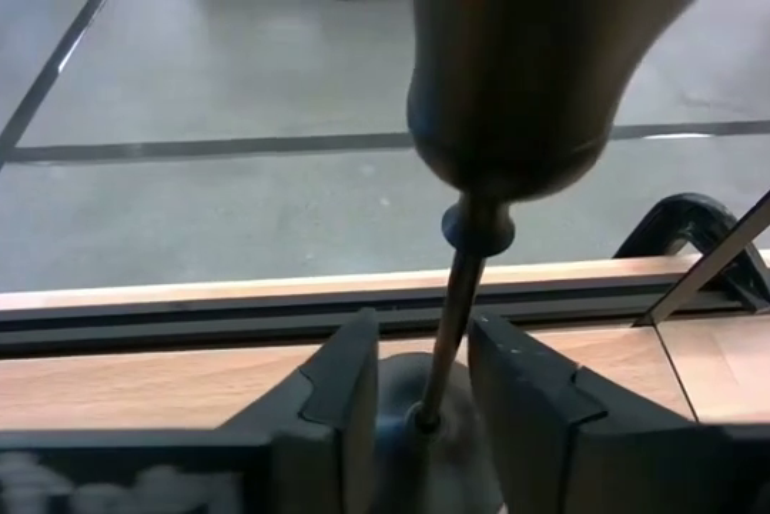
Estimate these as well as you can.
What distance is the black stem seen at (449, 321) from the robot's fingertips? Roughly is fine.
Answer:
Approximately 1 cm
